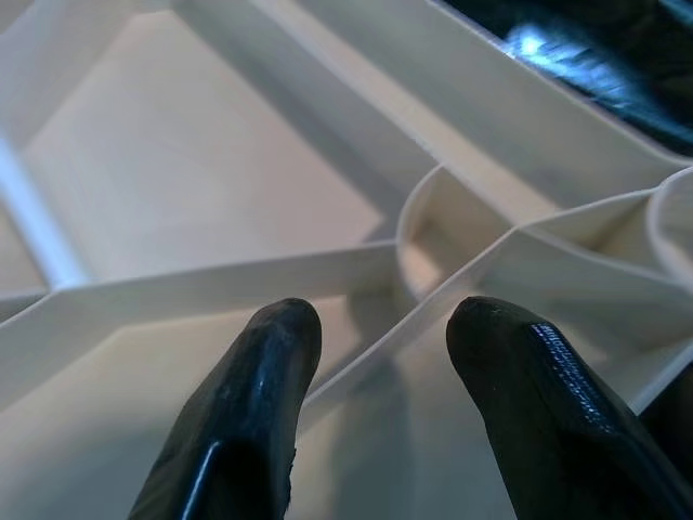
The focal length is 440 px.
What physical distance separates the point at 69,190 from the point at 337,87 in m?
0.100

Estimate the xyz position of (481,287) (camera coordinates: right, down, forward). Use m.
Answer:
(0.038, 0.008, 0.128)

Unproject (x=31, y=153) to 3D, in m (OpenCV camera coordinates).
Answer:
(-0.117, -0.039, 0.157)

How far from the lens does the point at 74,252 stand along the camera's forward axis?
13.4 centimetres

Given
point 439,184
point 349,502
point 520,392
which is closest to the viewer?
point 520,392

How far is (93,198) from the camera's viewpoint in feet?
0.484

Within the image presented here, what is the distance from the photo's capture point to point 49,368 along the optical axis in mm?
118

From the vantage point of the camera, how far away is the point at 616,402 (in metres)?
0.061

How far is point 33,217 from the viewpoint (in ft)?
0.440

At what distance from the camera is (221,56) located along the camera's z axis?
18.4 cm

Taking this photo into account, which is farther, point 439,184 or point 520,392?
point 439,184

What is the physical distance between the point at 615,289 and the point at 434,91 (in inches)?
4.14

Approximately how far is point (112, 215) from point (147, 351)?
5.0cm

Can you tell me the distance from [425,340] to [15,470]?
0.109 metres

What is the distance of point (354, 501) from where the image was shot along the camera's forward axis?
0.101 meters

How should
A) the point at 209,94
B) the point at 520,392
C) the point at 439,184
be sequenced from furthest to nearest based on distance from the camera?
1. the point at 209,94
2. the point at 439,184
3. the point at 520,392

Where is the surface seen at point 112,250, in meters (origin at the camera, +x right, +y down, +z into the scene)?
(-0.076, -0.003, 0.137)

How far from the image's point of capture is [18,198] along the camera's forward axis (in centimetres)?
13.7

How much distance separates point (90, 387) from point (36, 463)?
21mm

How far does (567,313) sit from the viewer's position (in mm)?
120

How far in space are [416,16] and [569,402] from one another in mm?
158

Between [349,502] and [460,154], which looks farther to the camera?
[460,154]

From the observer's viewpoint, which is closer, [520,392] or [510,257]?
[520,392]
